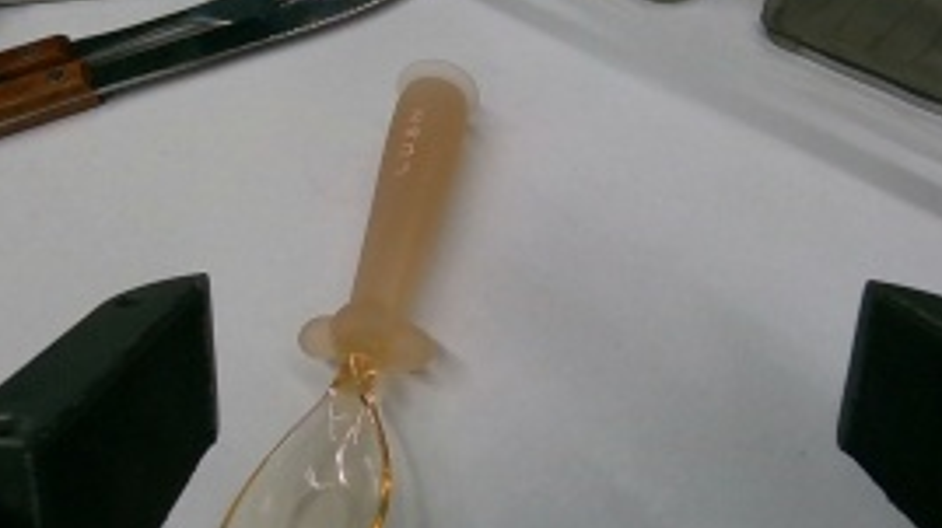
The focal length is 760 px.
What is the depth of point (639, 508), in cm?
13.1
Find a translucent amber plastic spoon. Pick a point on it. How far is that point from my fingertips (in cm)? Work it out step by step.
Where the fingertips would meet: at (511, 299), depth: about 11.2 cm
Translucent amber plastic spoon: at (306, 519), depth: about 13.6 cm
Forward = object depth - fingertip depth = 13.6 - 11.2 = 2.4 cm
Right of the fingertips: about -3.5 cm
Down from the fingertips: about 4.1 cm
Straight-line distance = sqrt(forward^2 + right^2 + down^2) = sqrt(2.4^2 + (-3.5)^2 + 4.1^2) = 5.9 cm
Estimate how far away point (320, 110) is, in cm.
20.9
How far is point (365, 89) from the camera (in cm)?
21.2
